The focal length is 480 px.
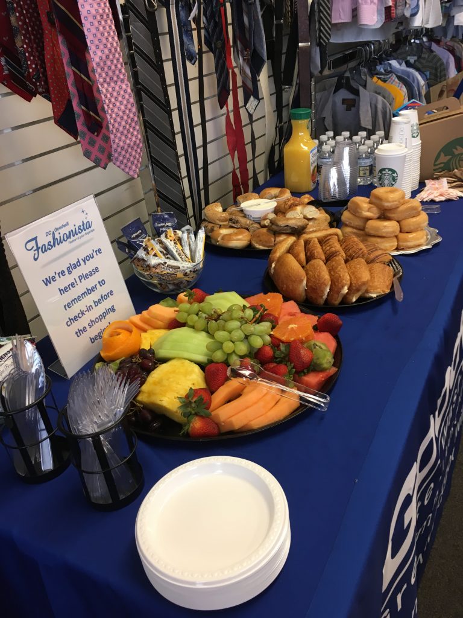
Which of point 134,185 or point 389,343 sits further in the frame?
point 134,185

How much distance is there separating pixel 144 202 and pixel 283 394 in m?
1.54

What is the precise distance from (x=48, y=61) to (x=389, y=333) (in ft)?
3.85

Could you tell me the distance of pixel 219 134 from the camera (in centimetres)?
266

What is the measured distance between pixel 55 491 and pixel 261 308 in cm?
61

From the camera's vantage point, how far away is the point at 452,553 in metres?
1.68

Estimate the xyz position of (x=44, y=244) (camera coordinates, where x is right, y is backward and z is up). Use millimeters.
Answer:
(-439, -1125, 151)

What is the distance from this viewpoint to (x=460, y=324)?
146 centimetres

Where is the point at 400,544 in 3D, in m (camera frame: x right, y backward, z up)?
(0.35, -1.00, -0.49)

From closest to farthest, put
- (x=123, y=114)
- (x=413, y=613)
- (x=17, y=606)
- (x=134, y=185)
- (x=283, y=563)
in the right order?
(x=283, y=563) → (x=17, y=606) → (x=413, y=613) → (x=123, y=114) → (x=134, y=185)

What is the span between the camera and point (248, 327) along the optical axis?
3.47ft

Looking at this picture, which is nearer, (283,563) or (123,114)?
(283,563)

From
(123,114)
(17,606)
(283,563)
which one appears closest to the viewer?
(283,563)

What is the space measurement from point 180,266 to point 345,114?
7.40 ft

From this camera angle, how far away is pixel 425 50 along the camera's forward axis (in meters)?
4.22

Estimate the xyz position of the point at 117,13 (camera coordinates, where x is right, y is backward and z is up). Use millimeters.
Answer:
(-351, -1468, 905)

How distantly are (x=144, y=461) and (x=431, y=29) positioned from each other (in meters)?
5.30

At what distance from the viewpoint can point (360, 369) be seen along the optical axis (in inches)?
45.4

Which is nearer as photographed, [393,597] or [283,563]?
[283,563]

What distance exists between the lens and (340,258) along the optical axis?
1421mm

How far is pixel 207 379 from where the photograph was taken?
104 centimetres

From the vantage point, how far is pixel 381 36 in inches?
129

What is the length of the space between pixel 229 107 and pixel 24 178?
1.43m
